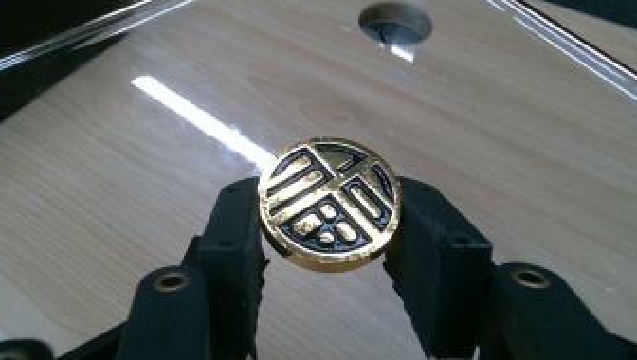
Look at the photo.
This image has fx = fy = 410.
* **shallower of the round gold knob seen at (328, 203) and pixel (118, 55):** The round gold knob seen at (328, 203)
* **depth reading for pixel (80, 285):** 17 cm
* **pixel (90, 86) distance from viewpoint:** 24 cm
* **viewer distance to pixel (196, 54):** 26 cm
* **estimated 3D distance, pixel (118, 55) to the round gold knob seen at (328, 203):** 22 cm
